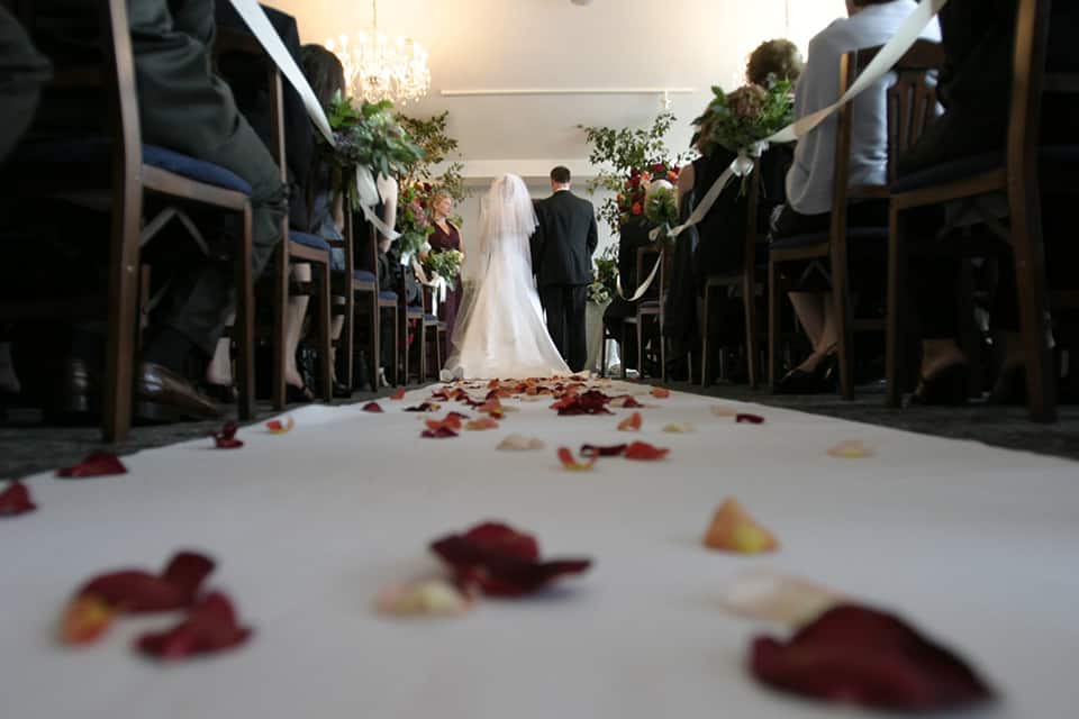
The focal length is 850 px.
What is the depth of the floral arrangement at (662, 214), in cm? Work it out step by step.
Edge pixels: (659, 179), (659, 240)
Actual size: about 36.9 cm
Size in pixels = 240 - 179 = 61 px
Depth = focal length * actual size / size in pixels = 850 * 36.9 / 61 = 514.2 cm
